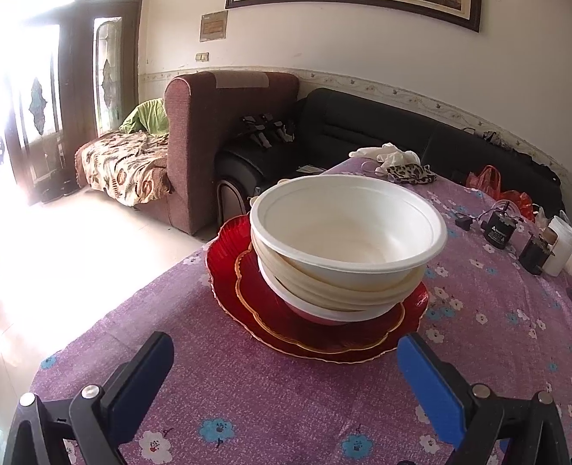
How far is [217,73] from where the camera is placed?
112.5cm

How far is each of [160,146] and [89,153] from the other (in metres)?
0.750

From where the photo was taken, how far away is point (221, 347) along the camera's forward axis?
0.199m

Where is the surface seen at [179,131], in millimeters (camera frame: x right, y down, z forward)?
(-518, -504, 1161)

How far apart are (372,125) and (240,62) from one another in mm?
1278

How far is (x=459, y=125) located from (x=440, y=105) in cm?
17.4

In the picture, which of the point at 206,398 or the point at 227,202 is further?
the point at 227,202

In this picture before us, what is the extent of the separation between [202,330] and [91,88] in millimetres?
3106

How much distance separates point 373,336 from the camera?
0.636 feet

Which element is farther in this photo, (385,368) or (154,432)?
(385,368)

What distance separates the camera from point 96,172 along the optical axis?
1714mm

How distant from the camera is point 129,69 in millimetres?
2249

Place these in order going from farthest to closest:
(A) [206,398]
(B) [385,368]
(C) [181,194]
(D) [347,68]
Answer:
(D) [347,68] > (C) [181,194] > (B) [385,368] > (A) [206,398]

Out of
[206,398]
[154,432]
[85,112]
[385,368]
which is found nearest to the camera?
[154,432]

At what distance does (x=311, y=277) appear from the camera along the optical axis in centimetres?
16.4

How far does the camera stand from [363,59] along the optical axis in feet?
4.834

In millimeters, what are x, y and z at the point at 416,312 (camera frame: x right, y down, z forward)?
(115, 68, 206)

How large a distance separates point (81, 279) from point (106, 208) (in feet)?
2.552

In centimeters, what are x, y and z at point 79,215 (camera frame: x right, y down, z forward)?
(-165.6, -18.3, 165.5)

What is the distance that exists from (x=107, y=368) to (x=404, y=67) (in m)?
1.932

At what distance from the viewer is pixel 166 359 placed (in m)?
0.091

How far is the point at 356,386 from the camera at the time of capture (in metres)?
0.182

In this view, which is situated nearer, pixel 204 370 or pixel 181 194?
pixel 204 370
